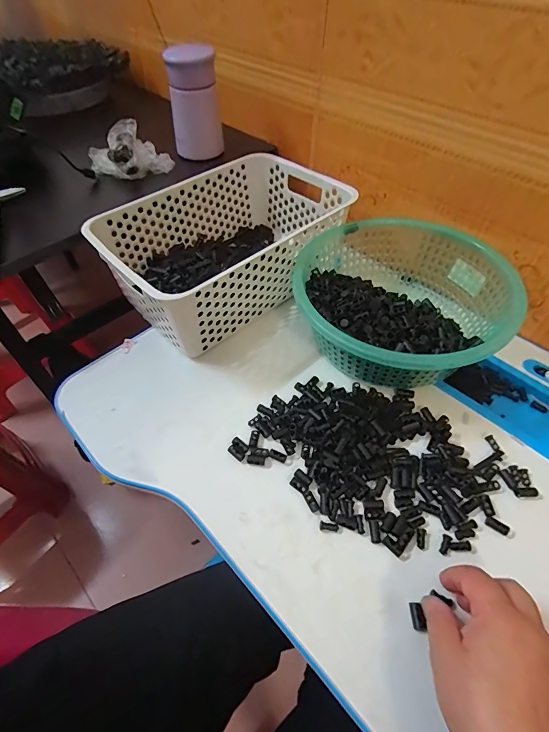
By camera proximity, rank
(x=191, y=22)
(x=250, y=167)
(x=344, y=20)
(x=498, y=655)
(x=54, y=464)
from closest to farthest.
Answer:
(x=498, y=655) → (x=344, y=20) → (x=250, y=167) → (x=191, y=22) → (x=54, y=464)

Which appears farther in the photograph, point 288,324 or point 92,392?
point 288,324

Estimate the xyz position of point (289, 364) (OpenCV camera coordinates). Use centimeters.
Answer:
(1.8, -0.1, 46.1)

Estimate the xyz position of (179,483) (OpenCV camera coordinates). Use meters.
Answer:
(-0.093, 0.115, 0.361)

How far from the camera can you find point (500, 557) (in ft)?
1.079

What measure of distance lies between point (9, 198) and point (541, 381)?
2.323 feet

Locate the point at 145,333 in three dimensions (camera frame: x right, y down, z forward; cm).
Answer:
(-17.1, -4.3, 48.9)

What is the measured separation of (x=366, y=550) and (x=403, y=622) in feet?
0.184

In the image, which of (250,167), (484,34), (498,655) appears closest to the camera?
(498,655)

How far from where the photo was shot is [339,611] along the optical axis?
0.302m

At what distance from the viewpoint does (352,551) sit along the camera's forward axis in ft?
1.077

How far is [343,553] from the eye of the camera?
32.7cm

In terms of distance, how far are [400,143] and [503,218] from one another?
15.8cm

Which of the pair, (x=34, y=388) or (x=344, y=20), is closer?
(x=344, y=20)

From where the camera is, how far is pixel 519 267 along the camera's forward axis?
1.505 ft

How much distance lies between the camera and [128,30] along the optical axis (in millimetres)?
850

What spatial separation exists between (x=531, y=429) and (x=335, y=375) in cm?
21.9

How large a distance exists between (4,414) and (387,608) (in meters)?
1.259

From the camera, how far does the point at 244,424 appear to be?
40.1 cm

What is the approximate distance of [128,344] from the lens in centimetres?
47.8

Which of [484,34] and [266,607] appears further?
[484,34]

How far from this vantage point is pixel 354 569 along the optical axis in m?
0.320

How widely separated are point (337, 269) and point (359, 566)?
36.3cm
